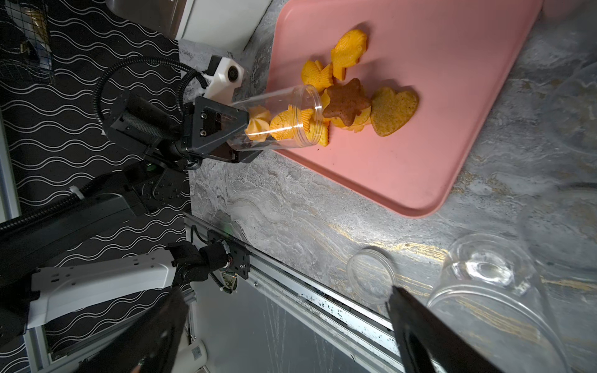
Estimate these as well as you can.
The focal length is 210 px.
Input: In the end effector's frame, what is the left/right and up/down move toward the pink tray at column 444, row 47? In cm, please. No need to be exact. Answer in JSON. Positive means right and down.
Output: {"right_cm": 15, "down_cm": -11}
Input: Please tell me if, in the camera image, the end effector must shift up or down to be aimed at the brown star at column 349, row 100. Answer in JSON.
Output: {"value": "up"}
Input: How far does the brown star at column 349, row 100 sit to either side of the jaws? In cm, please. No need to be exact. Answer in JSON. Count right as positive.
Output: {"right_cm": 7}
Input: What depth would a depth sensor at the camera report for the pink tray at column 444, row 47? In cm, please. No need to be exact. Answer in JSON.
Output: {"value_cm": 21}
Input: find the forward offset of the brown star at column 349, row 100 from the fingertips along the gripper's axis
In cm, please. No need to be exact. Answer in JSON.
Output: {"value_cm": 19}
